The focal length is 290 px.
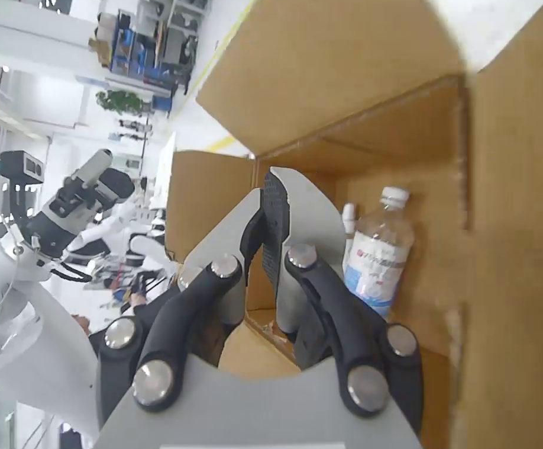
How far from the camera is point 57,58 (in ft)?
14.76

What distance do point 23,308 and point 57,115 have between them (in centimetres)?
727.8

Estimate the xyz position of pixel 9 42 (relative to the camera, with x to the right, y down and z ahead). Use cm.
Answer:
(-444.5, -302.8, 411.8)

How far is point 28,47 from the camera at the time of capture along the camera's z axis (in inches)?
167.77

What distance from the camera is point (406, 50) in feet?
0.56

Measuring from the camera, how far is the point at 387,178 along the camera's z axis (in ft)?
1.29

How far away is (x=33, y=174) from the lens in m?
0.41

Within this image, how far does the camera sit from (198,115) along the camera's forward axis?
13.574ft

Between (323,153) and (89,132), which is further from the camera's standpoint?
(89,132)

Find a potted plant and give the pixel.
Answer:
[119,99]

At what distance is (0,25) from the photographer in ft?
13.06

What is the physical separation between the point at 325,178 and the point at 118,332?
0.43 meters

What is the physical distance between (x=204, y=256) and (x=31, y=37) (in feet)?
21.83

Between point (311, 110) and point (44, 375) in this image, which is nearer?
point (311, 110)

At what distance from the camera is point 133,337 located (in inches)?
2.79

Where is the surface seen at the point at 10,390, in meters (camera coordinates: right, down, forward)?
(-0.341, 0.218, 0.363)

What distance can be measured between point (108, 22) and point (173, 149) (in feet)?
14.72

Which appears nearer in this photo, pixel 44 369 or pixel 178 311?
pixel 178 311
